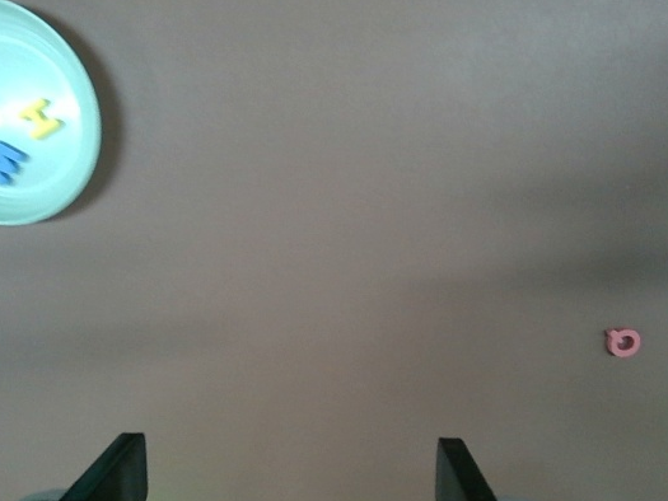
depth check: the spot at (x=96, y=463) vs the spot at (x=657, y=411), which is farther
spot at (x=657, y=411)
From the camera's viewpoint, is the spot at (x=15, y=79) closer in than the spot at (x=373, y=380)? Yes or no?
Yes.
